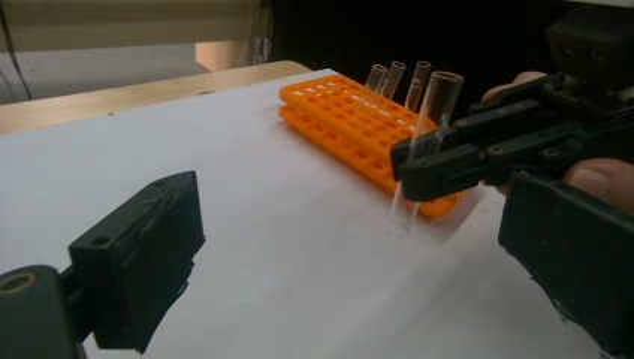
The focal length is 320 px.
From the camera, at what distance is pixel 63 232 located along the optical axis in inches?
9.30

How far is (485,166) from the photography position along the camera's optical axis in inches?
6.20

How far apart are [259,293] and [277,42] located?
1.420 metres

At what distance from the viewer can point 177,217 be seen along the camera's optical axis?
8.0 cm

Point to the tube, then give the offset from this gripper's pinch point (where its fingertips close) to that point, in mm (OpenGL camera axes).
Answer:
(429, 127), offset (45, 31, -46)

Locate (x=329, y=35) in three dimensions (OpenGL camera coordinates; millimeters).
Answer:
(62, 618, -1392)

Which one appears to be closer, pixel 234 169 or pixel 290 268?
pixel 290 268

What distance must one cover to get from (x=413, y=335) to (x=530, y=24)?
3.253 ft

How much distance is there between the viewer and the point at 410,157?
16.8cm

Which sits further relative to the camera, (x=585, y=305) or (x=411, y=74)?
(x=411, y=74)

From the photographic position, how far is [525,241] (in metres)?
0.084

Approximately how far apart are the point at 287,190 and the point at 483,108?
0.193 meters

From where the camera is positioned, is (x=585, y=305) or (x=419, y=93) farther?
(x=419, y=93)

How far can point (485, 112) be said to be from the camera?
19.0 cm

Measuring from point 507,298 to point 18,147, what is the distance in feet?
1.500

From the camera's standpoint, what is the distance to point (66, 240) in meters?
0.232

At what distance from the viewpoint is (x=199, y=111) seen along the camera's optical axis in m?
0.412

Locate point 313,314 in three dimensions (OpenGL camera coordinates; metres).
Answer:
(-0.001, -0.096, -0.227)
